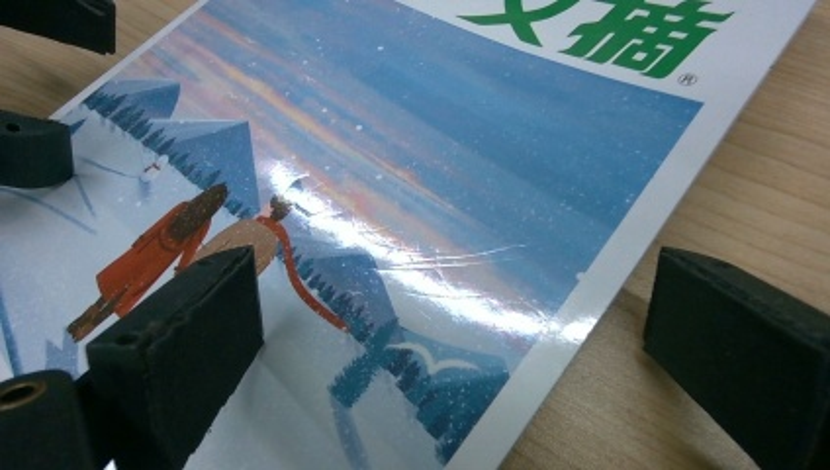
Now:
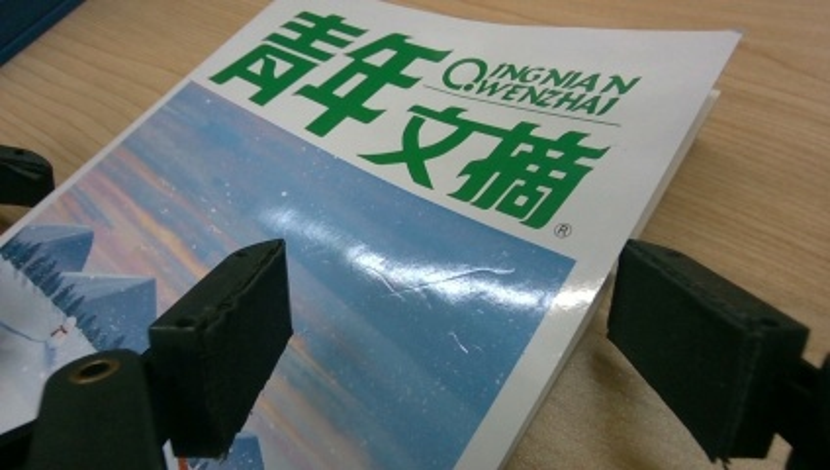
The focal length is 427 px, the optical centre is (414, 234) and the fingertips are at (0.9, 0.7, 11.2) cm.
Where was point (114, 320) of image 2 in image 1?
[208, 157]
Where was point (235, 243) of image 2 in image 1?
[332, 91]
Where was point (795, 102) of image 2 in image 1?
out of view
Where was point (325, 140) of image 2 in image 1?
[421, 2]
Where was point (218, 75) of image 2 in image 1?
out of view
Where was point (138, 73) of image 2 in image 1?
out of view
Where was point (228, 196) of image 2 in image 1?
[319, 50]
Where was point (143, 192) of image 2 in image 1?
[229, 49]
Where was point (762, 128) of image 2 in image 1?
out of view
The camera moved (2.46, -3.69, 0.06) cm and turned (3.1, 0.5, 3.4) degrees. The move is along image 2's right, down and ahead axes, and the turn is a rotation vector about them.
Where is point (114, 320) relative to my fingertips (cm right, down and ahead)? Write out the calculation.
Match in image 1: (208, 157)
Lens distortion: small
With the camera's turn undone = (208, 157) rotated by (-3.1, -0.5, -3.4) degrees = (201, 193)
Parallax in y = 193 - 320 = -127 px
Pixels from centre = 193 - 234 = -41 px
Depth = (focal length * move down - pixels from centre * move ahead) / parallax = (427 * (-3.69) - (-41) * 0.06) / (-127) = (-1575.63 - (-2.46)) / (-127) = -1573.17 / (-127) = 12.4 cm
Right of the camera = (x - centre x) * depth / focal length = (114 - 414) * 12.4 / 427 = -8.7 cm
Down from the camera = (y - centre y) * depth / focal length = (320 - 234) * 12.4 / 427 = 2.5 cm
Offset = (right, down, depth) - fingertips = (-8.7, 2.5, 12.4) - (0.9, 0.7, 11.2) = (-9.6, 1.8, 1.2) cm
Between the fingers? no
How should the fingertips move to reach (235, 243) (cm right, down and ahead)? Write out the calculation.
Match in image 1: (332, 91)
Lens distortion: small
With the camera's turn undone = (332, 91) rotated by (-3.1, -0.5, -3.4) degrees = (322, 121)
Parallax in y = 121 - 243 = -122 px
Pixels from centre = 121 - 234 = -113 px
Depth = (focal length * move down - pixels from centre * move ahead) / parallax = (427 * (-3.69) - (-113) * 0.06) / (-122) = (-1575.63 - (-6.78)) / (-122) = -1568.85 / (-122) = 12.9 cm
Right of the camera = (x - centre x) * depth / focal length = (235 - 414) * 12.9 / 427 = -5.4 cm
Down from the camera = (y - centre y) * depth / focal length = (243 - 234) * 12.9 / 427 = 0.3 cm
Offset = (right, down, depth) - fingertips = (-5.4, 0.3, 12.9) - (0.9, 0.7, 11.2) = (-6.3, -0.4, 1.7) cm
Between the fingers? no
